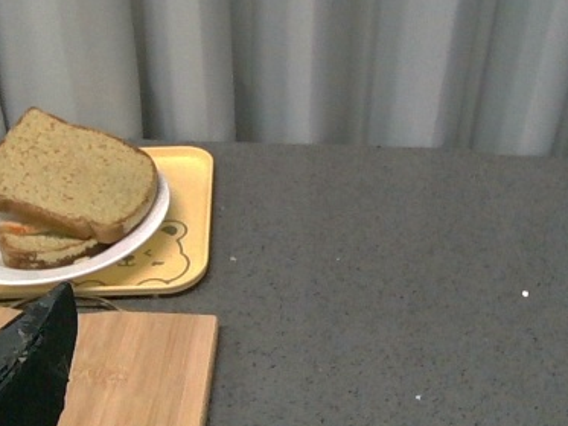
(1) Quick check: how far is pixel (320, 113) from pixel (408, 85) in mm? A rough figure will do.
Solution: 105 millimeters
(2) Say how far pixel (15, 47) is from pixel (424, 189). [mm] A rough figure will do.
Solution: 474 millimeters
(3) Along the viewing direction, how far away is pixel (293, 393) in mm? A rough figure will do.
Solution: 423 millimeters
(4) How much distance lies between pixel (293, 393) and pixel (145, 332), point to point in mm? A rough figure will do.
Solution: 115 millimeters
